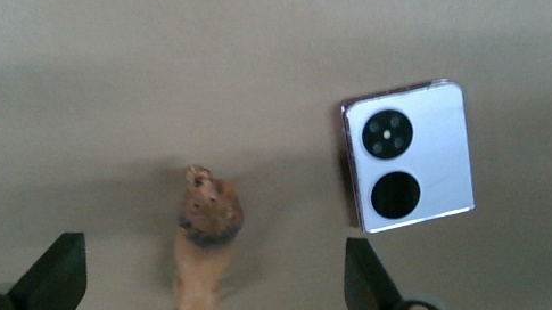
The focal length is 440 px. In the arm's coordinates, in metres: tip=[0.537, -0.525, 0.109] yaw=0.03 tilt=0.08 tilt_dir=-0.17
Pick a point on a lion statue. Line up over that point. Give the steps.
Lion statue: pixel (204, 257)
Spot straight below the gripper: (214, 217)
Offset right in the picture ≈ -0.006 m
Offset up in the picture ≈ -0.025 m
Picture right, in the arm's axes = (cos(yaw), sin(yaw)) = (cos(0.03), sin(0.03)) = (1.000, 0.030)
Picture up, in the arm's axes = (-sin(yaw), cos(yaw)) = (-0.030, 1.000)
Move = offset right × picture right + offset up × picture up = -0.006 × (1.000, 0.030) + (-0.025) × (-0.030, 1.000) = (-0.005, -0.025) m
Target = tip + move = (0.537, -0.525) + (-0.005, -0.025) = (0.532, -0.550) m
Distance to move = √((-0.005)² + (-0.025)²) = 0.025 m
Lined up already (within 0.02 m)? 0.025 ≥ 0.02, so no
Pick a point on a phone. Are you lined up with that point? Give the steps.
Phone: pixel (410, 155)
Spot straight below the gripper: (214, 217)
Offset right in the picture ≈ 0.119 m
Offset up in the picture ≈ 0.014 m
Picture right, in the arm's axes = (cos(yaw), sin(yaw)) = (cos(0.03), sin(0.03)) = (1.000, 0.030)
Picture up, in the arm's axes = (-sin(yaw), cos(yaw)) = (-0.030, 1.000)
Move = offset right × picture right + offset up × picture up = 0.119 × (1.000, 0.030) + 0.014 × (-0.030, 1.000) = (0.119, 0.018) m
Target = tip + move = (0.537, -0.525) + (0.119, 0.018) = (0.656, -0.507) m
Distance to move = √(0.119² + 0.018²) = 0.120 m
Lined up (within 0.02 m)? 0.120 ≥ 0.02, so no
